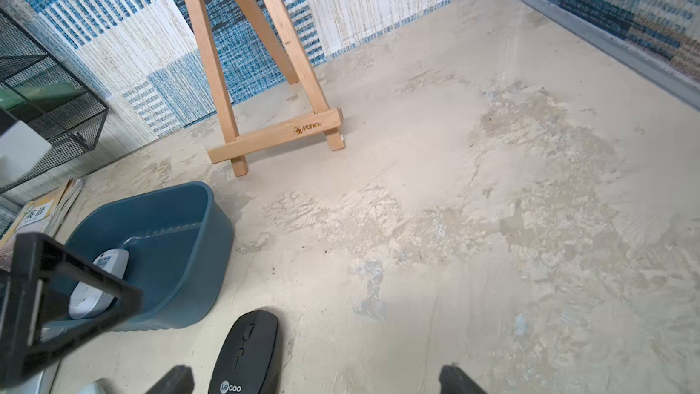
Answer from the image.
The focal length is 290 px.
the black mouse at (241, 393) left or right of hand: left
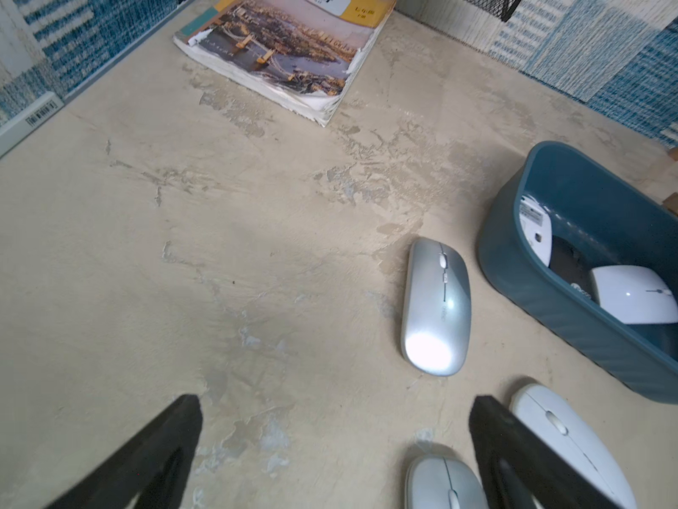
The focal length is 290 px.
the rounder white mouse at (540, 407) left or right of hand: right
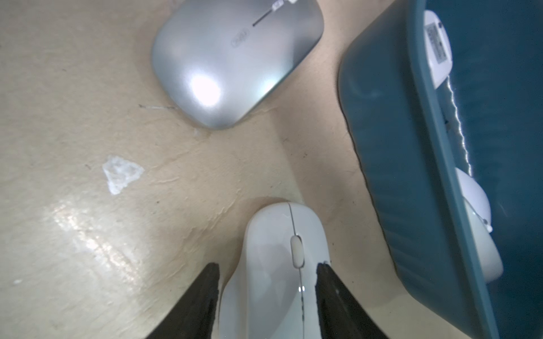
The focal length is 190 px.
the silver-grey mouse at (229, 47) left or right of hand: left
